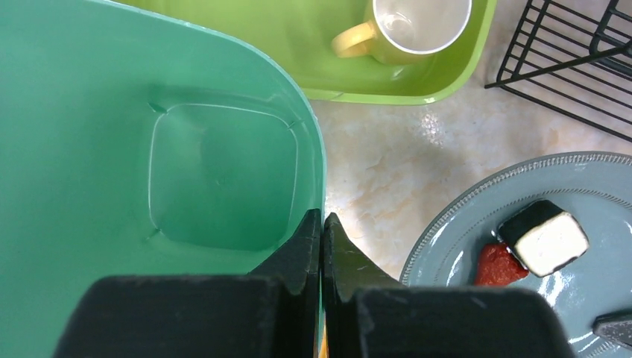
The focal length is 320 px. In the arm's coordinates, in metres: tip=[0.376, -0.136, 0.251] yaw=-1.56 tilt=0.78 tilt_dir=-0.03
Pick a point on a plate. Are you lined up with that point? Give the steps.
Plate: at (577, 179)
Going straight down, the gripper lands at: (314, 176)
Offset right in the image ≈ 0.171 m
Offset up in the image ≈ 0.013 m
Image right, in the arm's axes = (cos(yaw), sin(yaw)) = (cos(-1.56), sin(-1.56)) = (0.011, -1.000)
Image up, in the arm's axes = (-sin(yaw), cos(yaw)) = (1.000, 0.011)
Move = offset right × image right + offset up × image up = 0.171 × (0.011, -1.000) + 0.013 × (1.000, 0.011) = (0.015, -0.171) m
Target = tip + move = (0.376, -0.136) + (0.015, -0.171) = (0.391, -0.307) m
Length of the move = √(0.015² + (-0.171)²) = 0.172 m
Lined up (within 0.02 m)? 0.172 ≥ 0.02, so no
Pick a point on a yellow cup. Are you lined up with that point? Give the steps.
Yellow cup: at (411, 27)
Going straight down, the gripper lands at: (314, 176)
Offset right in the image ≈ 0.087 m
Offset up in the image ≈ 0.141 m
Image right, in the arm's axes = (cos(yaw), sin(yaw)) = (cos(-1.56), sin(-1.56)) = (0.011, -1.000)
Image up, in the arm's axes = (-sin(yaw), cos(yaw)) = (1.000, 0.011)
Move = offset right × image right + offset up × image up = 0.087 × (0.011, -1.000) + 0.141 × (1.000, 0.011) = (0.142, -0.085) m
Target = tip + move = (0.376, -0.136) + (0.142, -0.085) = (0.518, -0.221) m
Length of the move = √(0.142² + (-0.085)²) = 0.165 m
Lined up (within 0.02 m)? 0.165 ≥ 0.02, so no
